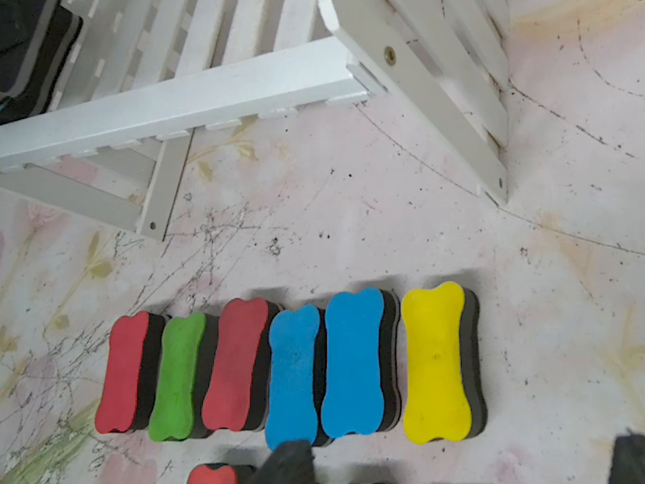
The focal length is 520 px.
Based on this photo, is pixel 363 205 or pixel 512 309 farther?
pixel 363 205

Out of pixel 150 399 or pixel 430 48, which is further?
pixel 150 399

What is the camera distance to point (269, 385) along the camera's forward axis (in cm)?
34.3

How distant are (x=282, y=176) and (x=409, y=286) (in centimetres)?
14.0

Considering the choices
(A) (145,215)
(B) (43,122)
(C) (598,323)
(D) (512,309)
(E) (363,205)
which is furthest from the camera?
(A) (145,215)

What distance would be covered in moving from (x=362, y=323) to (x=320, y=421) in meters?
0.052

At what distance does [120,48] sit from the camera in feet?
1.014

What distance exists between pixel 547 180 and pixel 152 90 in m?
0.201

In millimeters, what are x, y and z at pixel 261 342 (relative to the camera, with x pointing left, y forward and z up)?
(32, 348, -54)

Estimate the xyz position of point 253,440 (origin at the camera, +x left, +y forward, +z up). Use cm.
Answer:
(3.6, 35.3, -10.8)

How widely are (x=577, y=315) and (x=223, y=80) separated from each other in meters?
0.193

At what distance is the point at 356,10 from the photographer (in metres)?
0.167

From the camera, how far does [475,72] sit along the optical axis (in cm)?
25.1

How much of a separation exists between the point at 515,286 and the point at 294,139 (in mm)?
207

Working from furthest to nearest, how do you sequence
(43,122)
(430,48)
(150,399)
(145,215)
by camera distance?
(145,215) → (150,399) → (43,122) → (430,48)

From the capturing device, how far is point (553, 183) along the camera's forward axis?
0.887 feet

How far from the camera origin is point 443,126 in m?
0.213

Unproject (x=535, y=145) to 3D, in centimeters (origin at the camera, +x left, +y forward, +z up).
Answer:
(-12.3, 28.2, 5.2)

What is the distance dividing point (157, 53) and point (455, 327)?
0.646ft

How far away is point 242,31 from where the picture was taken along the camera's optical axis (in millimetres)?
246

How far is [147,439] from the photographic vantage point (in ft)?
1.347

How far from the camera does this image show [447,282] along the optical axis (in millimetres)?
274
